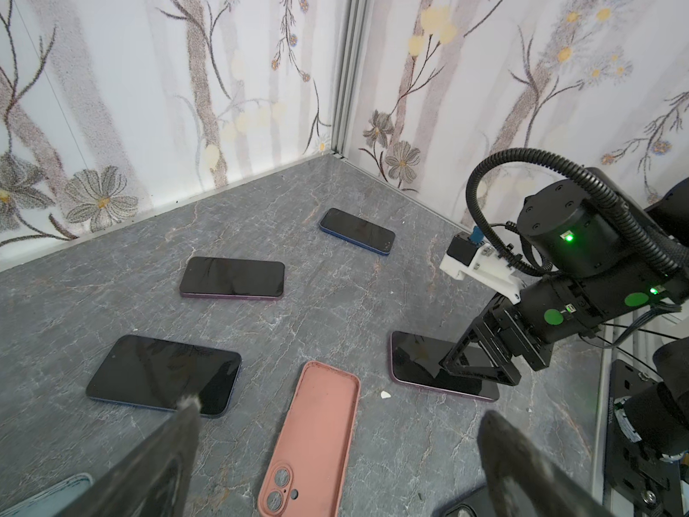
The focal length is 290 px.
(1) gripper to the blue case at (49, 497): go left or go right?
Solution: Left
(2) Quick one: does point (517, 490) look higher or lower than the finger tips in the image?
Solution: Lower
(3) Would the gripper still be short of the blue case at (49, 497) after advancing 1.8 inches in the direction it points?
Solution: Yes
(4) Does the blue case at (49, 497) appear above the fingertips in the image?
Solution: No
